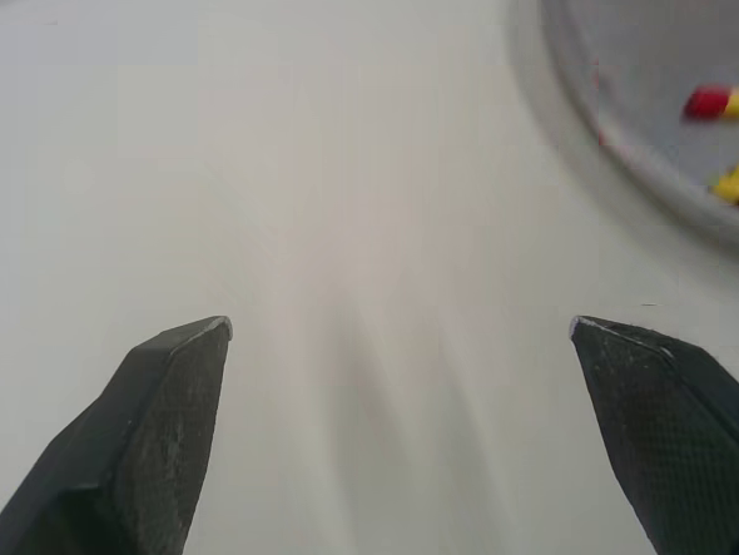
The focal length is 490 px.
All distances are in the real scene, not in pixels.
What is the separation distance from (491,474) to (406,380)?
38 mm

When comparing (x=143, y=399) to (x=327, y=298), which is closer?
(x=143, y=399)

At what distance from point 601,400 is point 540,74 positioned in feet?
0.477

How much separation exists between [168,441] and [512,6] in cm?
21.0

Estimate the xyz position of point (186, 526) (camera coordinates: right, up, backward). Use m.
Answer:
(-0.028, -0.038, -0.073)

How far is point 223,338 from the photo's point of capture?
0.099 metres

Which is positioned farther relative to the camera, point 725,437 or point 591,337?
point 591,337

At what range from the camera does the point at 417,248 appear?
0.174 m

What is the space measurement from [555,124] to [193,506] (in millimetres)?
172

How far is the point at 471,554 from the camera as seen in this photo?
139 mm

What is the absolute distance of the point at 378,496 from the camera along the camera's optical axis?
15.0cm

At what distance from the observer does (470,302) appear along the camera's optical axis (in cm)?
16.5

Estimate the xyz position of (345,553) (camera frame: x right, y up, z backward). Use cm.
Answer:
(-0.7, -8.2, -14.5)

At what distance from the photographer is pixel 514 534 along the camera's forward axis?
0.138 m

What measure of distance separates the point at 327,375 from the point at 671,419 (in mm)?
112

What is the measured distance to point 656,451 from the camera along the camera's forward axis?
7.3 centimetres

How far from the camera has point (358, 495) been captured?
0.151 m

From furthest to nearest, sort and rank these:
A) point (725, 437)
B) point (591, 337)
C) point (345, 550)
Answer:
point (345, 550) → point (591, 337) → point (725, 437)

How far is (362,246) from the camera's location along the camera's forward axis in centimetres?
17.8

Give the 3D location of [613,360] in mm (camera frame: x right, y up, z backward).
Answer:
(43, -15, -87)

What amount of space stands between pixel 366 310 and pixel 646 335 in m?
0.100

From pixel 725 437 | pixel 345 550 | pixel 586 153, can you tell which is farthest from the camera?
pixel 586 153

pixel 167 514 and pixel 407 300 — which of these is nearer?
pixel 167 514
